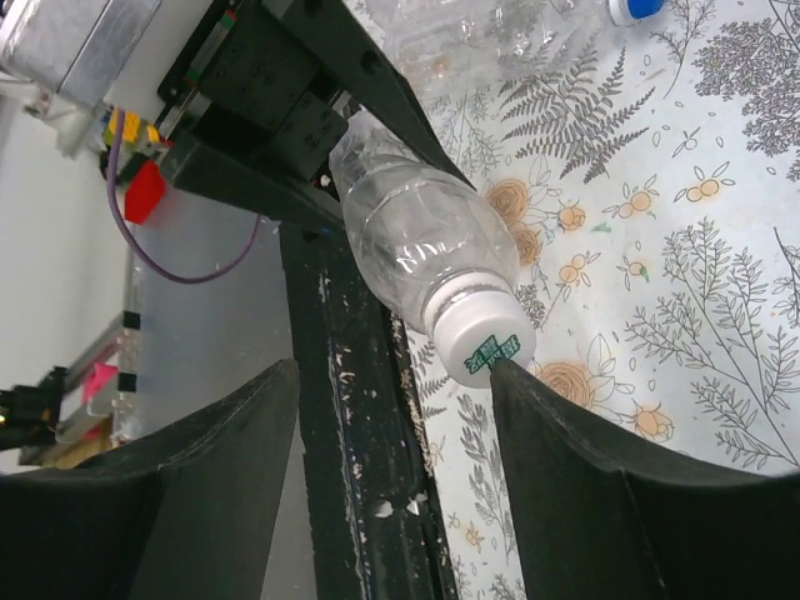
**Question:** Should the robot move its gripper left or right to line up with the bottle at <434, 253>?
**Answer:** right

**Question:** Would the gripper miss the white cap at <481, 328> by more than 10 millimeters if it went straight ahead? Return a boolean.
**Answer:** true

